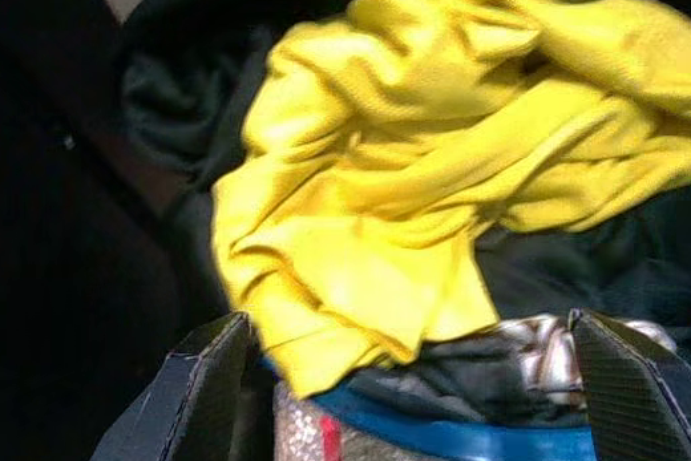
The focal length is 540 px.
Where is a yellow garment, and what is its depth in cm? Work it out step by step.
Location: (483, 92)
Edges: (222, 277), (654, 2)
Size in pixels = sqrt((654 - 222)**2 + (277 - 2)**2) = 512 px
Real size ~ 19.5 cm
Depth = focal length * real size / size in pixels = 540 * 19.5 / 512 = 20.6 cm
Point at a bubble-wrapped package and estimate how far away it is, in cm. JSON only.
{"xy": [328, 460], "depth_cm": 47.1}
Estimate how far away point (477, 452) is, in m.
0.207
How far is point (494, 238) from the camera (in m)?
0.255
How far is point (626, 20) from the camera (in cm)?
19.8
